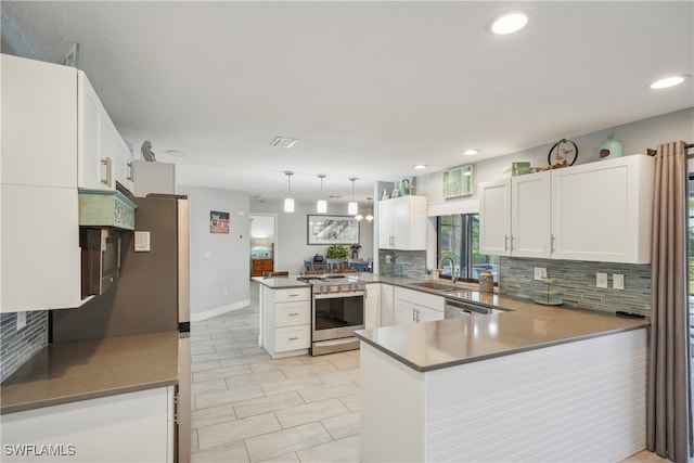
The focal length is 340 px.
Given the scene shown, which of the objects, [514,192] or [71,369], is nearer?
[71,369]

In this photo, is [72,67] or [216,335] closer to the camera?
[72,67]

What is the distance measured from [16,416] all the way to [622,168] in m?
3.55

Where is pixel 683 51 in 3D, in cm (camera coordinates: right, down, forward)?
(160, -85, 162)

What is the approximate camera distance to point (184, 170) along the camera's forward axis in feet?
15.7

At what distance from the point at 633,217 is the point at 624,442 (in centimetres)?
148

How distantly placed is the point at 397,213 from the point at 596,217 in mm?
2620

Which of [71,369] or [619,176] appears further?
[619,176]

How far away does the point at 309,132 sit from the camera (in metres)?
2.96

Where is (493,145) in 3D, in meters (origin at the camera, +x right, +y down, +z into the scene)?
(1.43, -0.83, 3.34)

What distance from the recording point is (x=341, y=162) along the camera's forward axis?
13.5 feet

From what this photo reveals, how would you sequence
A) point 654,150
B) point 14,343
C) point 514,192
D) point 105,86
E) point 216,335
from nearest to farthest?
point 14,343, point 105,86, point 654,150, point 514,192, point 216,335

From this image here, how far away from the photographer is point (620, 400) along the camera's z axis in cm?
218

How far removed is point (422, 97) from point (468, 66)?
16.9 inches

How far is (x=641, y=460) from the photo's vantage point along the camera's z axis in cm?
221

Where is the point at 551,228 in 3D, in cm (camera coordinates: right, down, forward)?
(173, -3, 289)

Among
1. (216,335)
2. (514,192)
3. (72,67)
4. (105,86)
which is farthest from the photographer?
(216,335)

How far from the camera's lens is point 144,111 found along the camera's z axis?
244 cm

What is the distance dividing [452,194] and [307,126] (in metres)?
2.31

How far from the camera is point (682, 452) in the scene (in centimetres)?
216

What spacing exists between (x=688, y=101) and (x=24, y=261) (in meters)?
3.63

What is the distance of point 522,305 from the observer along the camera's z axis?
302 cm

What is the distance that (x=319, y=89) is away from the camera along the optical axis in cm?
208
